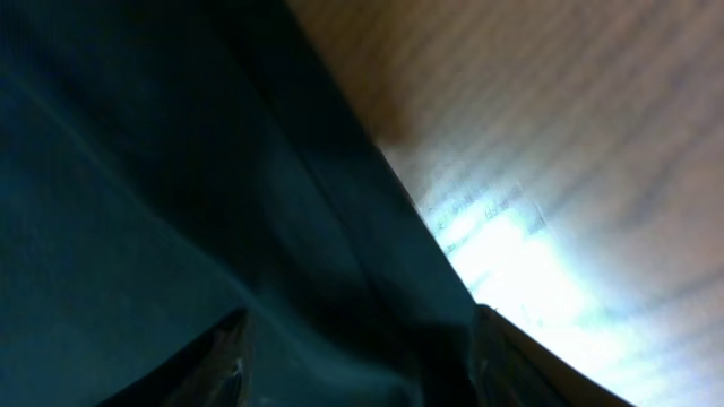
<question>Quick check: how far is pixel (496,289) from pixel (292,25), in mm? Tell me briefly.</question>
<answer>Straight line: 111 mm.</answer>
<question>I want to know how far pixel (28,86) is from pixel (655,141). [mm] Tell me briefly.</question>
<answer>It's about 187 mm.</answer>
<question>Estimate the distance between the camera and pixel (338,293). [mm] Tell me briefly.</question>
<answer>I'd estimate 135 mm.</answer>
<question>Measure pixel (675,198) to pixel (481,113), straight line. [mm] Tell me briefly.</question>
<answer>approx 71 mm</answer>
<question>What's the z-distance of pixel (675,198) from the camera, in mm? Tell me briefly.</question>
<answer>The depth is 117 mm.</answer>
